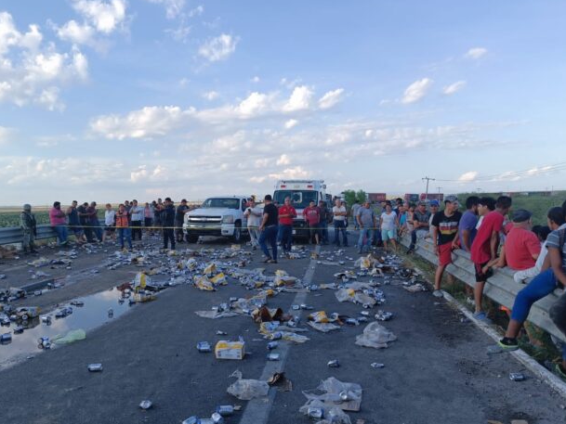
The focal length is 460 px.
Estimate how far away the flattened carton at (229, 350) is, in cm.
516.8
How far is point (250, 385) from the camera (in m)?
4.18
